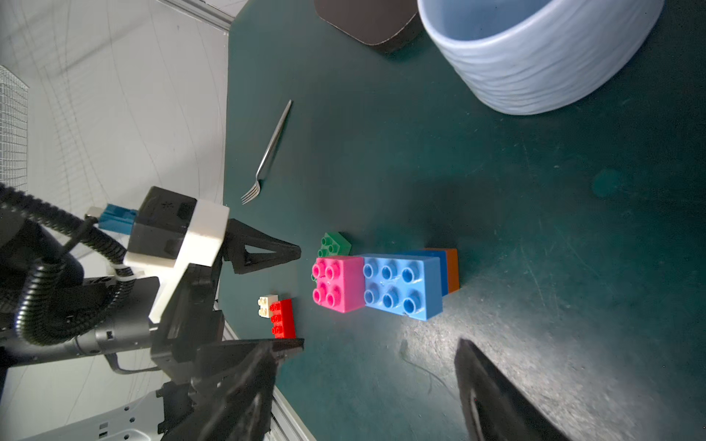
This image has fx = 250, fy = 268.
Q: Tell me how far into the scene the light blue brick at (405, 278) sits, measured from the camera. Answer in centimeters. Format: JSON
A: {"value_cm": 14.8}
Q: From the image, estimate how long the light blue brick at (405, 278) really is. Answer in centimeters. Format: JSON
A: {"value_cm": 4.9}
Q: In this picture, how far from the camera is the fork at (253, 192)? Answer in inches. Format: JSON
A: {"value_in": 20.5}
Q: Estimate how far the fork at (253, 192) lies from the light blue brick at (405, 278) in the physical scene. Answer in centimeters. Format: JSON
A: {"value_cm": 45.6}
